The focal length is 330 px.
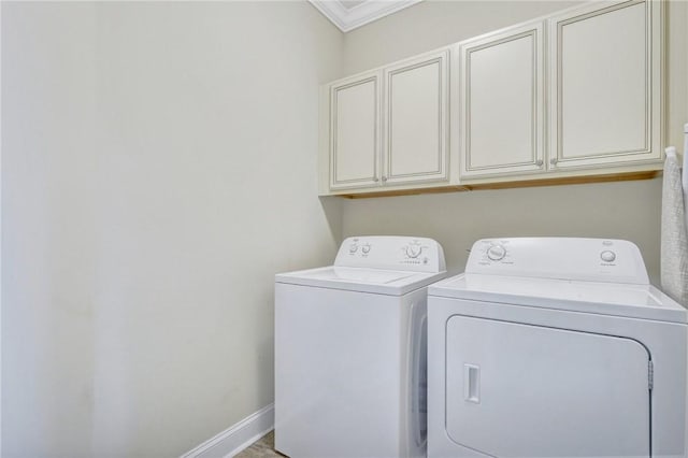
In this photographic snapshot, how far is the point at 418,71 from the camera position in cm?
183

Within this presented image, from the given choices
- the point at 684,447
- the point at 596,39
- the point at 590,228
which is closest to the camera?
the point at 684,447

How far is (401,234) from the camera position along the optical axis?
221 centimetres

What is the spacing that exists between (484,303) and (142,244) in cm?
128

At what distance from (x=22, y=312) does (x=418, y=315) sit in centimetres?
134

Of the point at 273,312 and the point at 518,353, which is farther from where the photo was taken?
the point at 273,312

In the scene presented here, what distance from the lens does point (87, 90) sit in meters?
1.11

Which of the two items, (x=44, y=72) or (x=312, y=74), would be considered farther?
(x=312, y=74)

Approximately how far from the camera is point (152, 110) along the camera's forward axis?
4.26ft

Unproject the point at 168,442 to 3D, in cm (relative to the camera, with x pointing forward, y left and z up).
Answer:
(135, 72, -87)

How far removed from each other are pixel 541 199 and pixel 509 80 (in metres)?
0.65

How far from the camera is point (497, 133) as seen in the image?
63.6 inches

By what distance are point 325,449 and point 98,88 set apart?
1.66 m

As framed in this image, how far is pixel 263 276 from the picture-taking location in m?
1.77

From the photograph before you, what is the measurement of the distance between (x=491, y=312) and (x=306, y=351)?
0.80 metres

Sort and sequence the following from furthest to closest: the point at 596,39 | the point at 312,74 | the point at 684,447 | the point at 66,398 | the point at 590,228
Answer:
the point at 312,74 → the point at 590,228 → the point at 596,39 → the point at 66,398 → the point at 684,447

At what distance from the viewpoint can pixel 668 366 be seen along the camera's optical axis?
0.92 m

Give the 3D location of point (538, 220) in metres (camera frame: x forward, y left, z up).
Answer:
(1.79, -1.04, 0.04)

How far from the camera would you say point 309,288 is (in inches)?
58.7

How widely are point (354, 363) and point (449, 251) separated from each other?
0.99m

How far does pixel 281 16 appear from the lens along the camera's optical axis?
1.89m

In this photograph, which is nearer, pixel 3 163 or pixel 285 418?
pixel 3 163

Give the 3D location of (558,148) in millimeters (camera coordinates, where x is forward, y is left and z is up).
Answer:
(1474, -952, 355)
